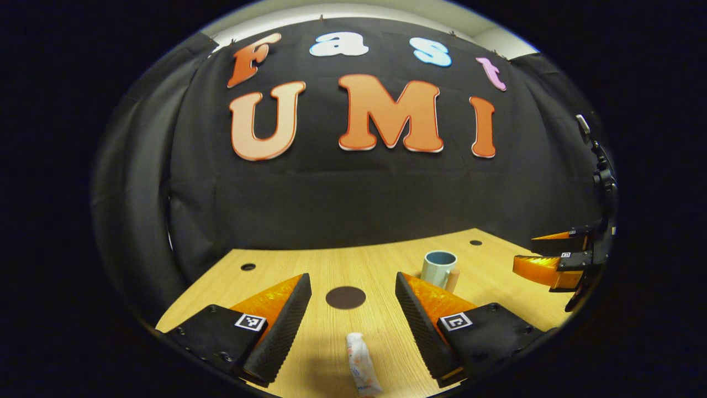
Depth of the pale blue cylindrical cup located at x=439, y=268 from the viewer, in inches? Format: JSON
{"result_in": 12.3}
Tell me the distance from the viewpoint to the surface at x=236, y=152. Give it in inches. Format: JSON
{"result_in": 22.6}
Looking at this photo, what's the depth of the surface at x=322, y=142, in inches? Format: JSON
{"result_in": 23.1}
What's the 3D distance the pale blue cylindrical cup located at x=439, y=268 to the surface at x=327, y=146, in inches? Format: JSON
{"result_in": 21.3}
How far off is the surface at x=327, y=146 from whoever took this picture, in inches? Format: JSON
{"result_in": 23.2}
